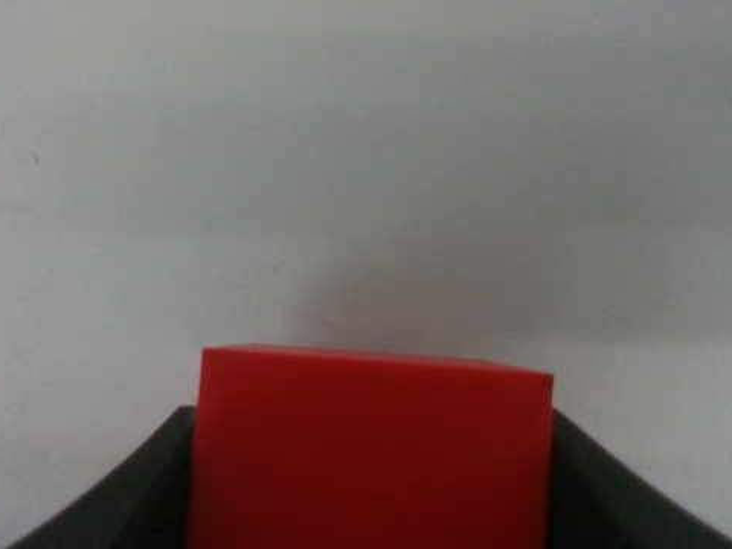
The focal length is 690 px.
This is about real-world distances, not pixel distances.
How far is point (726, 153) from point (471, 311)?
0.074 meters

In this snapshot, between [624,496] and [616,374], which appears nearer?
[624,496]

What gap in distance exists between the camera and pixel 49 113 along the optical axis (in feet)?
0.553

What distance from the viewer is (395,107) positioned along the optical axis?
0.173m

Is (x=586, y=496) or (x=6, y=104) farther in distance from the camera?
(x=6, y=104)

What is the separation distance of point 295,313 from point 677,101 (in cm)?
10.8

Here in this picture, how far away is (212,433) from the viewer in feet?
0.320

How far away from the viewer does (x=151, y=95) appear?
17.0 cm

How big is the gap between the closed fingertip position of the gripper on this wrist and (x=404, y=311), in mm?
54

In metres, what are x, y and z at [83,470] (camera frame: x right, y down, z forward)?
(-0.066, 0.046, 0.158)

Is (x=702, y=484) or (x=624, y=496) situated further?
(x=702, y=484)

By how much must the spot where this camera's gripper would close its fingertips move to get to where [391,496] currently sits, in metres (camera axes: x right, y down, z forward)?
(0.004, -0.001, -0.023)

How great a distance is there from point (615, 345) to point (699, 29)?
8.3 centimetres

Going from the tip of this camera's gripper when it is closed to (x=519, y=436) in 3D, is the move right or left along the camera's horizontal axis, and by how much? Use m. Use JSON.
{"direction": "right", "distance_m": 0.022}

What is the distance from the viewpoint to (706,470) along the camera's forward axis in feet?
0.542

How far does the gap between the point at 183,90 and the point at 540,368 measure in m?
0.110

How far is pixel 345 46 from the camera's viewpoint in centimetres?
17.5

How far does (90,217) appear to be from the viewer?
16.5 centimetres

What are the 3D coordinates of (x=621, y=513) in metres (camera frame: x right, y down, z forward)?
(0.030, 0.028, 0.084)

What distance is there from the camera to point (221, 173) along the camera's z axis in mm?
168

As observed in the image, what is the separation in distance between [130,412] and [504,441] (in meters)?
0.098

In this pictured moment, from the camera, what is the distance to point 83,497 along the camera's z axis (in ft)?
0.275

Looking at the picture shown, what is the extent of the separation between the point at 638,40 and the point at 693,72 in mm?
16

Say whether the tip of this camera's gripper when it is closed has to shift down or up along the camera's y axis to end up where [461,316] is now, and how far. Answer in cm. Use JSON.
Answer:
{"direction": "up", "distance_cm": 2.1}

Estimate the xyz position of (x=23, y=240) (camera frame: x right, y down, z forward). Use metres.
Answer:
(-0.083, -0.008, 0.164)
